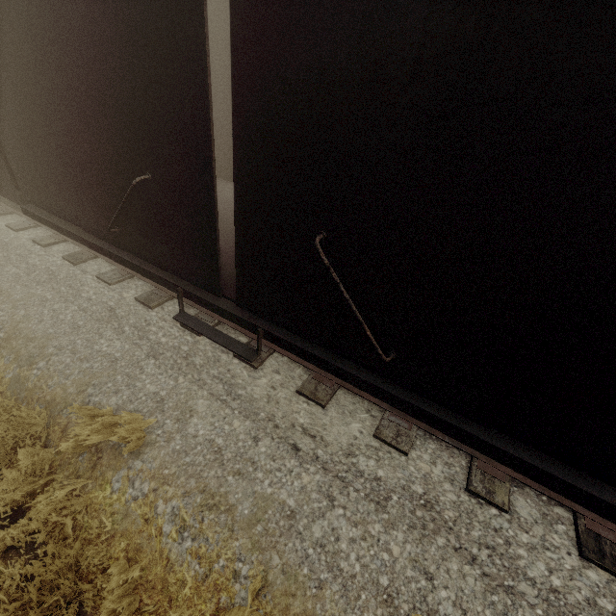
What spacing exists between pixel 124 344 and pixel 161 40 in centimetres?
364

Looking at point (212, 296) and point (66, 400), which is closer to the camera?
point (212, 296)

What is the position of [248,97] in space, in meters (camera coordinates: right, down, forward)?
(-0.39, -1.39, 2.03)

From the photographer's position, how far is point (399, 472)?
127 inches

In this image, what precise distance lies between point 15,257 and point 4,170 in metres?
1.95

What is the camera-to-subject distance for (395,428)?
356 cm

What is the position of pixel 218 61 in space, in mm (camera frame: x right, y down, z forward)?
(-1626, -4462, 5566)

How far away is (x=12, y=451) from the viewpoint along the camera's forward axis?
3.35 m

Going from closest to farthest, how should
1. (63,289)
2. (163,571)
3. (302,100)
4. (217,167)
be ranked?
(302,100) < (163,571) < (63,289) < (217,167)

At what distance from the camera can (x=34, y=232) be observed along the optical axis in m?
6.41

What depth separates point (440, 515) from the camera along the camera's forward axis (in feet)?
9.73

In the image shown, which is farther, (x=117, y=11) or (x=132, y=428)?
(x=132, y=428)

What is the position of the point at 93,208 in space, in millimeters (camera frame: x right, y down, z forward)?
(-2534, -1179, 3645)

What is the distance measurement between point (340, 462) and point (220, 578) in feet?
4.74

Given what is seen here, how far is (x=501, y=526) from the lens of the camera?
9.53 ft

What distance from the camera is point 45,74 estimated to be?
2.98 metres

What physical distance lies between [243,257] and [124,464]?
2.55 m

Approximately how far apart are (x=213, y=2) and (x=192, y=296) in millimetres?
5345

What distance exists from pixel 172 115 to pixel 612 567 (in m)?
5.31

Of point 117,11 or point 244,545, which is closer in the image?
point 117,11

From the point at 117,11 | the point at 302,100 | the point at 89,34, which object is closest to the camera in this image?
the point at 302,100

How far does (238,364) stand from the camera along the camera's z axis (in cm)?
414

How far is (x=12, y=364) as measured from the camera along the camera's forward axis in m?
4.06
